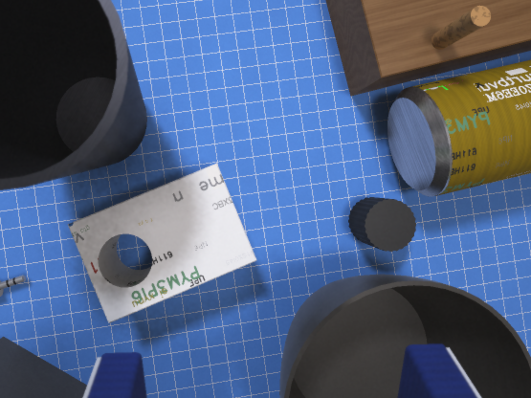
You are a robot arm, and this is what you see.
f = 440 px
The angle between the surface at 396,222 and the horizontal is 0°.
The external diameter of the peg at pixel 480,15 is 0.3 inches.
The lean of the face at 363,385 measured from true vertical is 90°.
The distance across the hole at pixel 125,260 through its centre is 0.9 inches.
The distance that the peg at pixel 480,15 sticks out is 1.2 inches.
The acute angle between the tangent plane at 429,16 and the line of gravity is 90°.
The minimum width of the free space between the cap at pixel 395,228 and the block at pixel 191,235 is 2.1 inches.
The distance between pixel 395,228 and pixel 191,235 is 3.8 inches.
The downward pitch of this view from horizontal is 82°.
